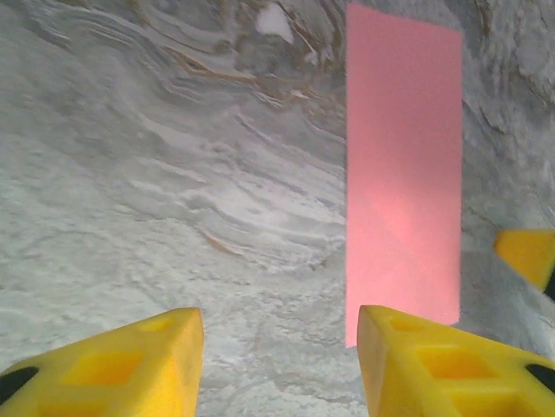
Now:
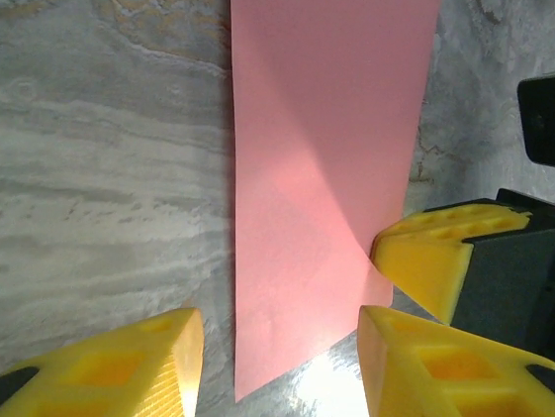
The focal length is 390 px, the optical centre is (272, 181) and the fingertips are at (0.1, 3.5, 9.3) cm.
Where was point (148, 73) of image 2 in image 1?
[317, 138]
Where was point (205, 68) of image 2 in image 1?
[339, 139]
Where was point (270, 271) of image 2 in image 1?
[368, 259]
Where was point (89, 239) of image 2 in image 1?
[288, 209]
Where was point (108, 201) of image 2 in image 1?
[297, 192]
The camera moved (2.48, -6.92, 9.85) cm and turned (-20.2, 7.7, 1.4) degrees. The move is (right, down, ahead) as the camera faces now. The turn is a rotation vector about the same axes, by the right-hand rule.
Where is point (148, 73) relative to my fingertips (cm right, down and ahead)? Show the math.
Match in image 1: (317, 138)
Lens distortion: small
Without the rotation = (317, 138) rotated by (20.2, -7.7, -1.4) degrees = (263, -13)
Disparity in x = 263 - 148 = 115 px
Pixels from centre = 263 - 272 = -9 px
Depth = (focal length * move right - pixels from centre * move ahead) / disparity = (390 * 2.48 - (-9) * 9.85) / 115 = (967.2 - (-88.65)) / 115 = 1055.85 / 115 = 9.2 cm
Right of the camera = (x - centre x) * depth / focal length = (148 - 272) * 9.2 / 390 = -2.9 cm
Down from the camera = (y - centre y) * depth / focal length = (73 - 181) * 9.2 / 390 = -2.5 cm
Offset = (right, down, depth) - fingertips = (-2.9, -2.5, 9.2) - (0.1, 3.5, 9.3) = (-3.0, -6.0, -0.1) cm
Between the fingers? no
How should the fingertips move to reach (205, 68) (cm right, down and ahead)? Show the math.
Match in image 1: (339, 139)
Lens distortion: small
Without the rotation = (339, 139) rotated by (20.2, -7.7, -1.4) degrees = (287, -12)
Disparity in x = 287 - 205 = 82 px
Pixels from centre = 287 - 272 = 15 px
Depth = (focal length * move right - pixels from centre * move ahead) / disparity = (390 * 2.48 - 15 * 9.85) / 82 = (967.2 - 147.75) / 82 = 819.45 / 82 = 10.0 cm
Right of the camera = (x - centre x) * depth / focal length = (205 - 272) * 10.0 / 390 = -1.7 cm
Down from the camera = (y - centre y) * depth / focal length = (68 - 181) * 10.0 / 390 = -2.9 cm
Offset = (right, down, depth) - fingertips = (-1.7, -2.9, 10.0) - (0.1, 3.5, 9.3) = (-1.8, -6.4, 0.7) cm
Between the fingers? no
